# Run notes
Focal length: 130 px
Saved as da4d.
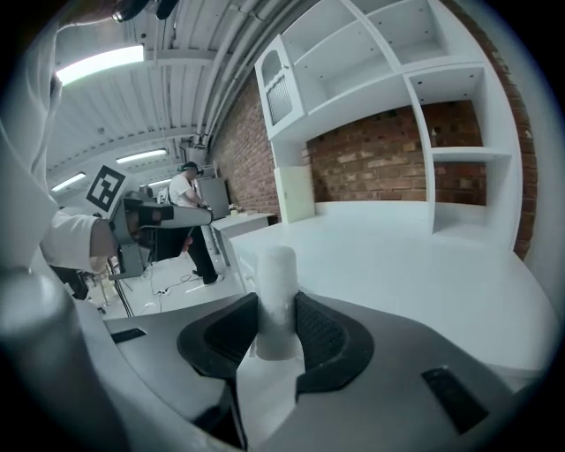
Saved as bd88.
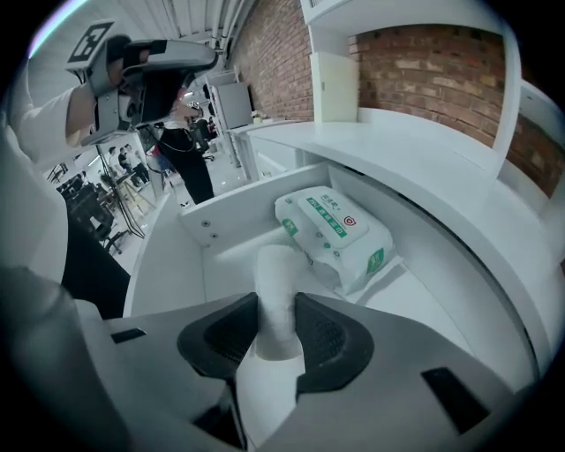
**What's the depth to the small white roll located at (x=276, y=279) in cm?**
Approximately 10.2 cm

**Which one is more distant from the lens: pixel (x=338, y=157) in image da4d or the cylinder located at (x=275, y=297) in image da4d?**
Pixel (x=338, y=157) in image da4d

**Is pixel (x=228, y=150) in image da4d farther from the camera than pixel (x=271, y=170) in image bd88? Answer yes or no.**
Yes

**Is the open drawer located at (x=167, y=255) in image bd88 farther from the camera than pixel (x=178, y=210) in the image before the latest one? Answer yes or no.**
No

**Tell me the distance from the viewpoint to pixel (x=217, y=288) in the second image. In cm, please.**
Approximately 17.2 cm

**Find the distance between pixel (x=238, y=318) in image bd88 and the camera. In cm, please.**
Approximately 7.6 cm

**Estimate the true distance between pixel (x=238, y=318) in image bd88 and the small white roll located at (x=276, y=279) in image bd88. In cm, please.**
Approximately 4.0 cm

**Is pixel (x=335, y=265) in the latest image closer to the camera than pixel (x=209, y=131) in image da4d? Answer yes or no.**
Yes

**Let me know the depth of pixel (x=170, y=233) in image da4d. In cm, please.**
Approximately 16.9 cm

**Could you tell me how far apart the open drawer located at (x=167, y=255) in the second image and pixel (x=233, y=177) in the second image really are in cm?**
Approximately 217.1 cm

